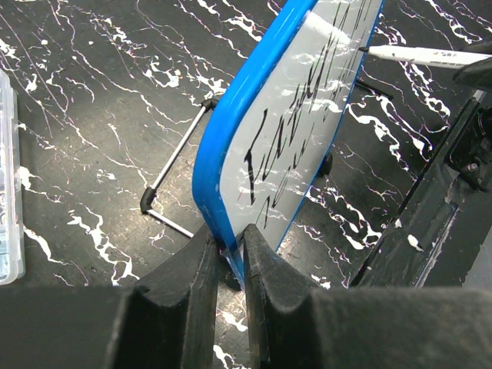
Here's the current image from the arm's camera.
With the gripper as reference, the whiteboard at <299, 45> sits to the right.
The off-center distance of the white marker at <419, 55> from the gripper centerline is 4.8 in right.
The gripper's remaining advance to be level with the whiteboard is 0.4 in.
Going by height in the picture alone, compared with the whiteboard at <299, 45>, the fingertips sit lower.
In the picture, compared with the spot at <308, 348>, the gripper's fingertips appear higher.
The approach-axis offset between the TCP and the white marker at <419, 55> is 4.8 in.
